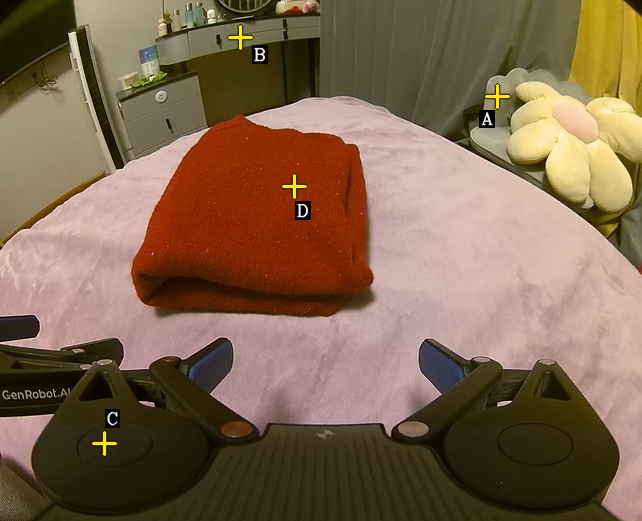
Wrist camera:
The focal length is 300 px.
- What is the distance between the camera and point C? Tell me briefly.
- About 4.2 centimetres.
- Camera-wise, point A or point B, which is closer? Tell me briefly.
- point A
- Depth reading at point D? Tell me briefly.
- About 27.2 centimetres.
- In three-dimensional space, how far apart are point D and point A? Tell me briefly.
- Looks like 94.4 centimetres.
